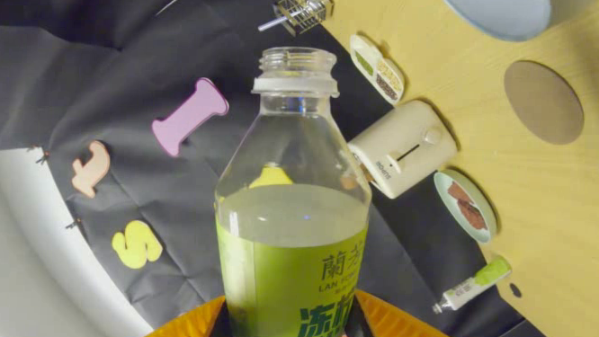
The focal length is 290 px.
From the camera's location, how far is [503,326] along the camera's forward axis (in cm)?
62.6

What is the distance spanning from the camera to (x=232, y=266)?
0.313 feet

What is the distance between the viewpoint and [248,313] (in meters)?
0.096

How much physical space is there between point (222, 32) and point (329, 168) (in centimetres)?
88.6

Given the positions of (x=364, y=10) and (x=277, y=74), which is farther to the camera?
(x=364, y=10)

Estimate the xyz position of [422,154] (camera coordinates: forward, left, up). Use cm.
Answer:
(48.8, -22.1, 3.1)

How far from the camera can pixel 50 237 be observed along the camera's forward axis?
3.467ft

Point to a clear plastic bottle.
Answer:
[291,207]

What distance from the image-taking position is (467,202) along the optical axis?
573mm

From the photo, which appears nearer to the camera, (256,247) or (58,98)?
(256,247)

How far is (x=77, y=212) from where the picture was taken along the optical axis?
3.063ft

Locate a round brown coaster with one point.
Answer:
[543, 102]

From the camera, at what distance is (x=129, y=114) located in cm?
85.9

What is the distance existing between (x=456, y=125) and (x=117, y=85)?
3.388 feet

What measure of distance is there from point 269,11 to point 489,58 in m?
0.703

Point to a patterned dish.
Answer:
(378,68)

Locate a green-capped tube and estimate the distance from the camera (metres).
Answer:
(473, 284), 0.516 metres

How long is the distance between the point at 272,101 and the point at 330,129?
23 mm

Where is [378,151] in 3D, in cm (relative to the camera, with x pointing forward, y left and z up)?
(50.6, -14.1, 3.5)

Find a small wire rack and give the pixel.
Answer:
(302, 11)

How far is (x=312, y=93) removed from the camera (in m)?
0.099

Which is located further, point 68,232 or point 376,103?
point 68,232

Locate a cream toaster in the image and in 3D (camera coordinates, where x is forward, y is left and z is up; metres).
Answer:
[401, 147], at (0.494, -0.182, 0.043)
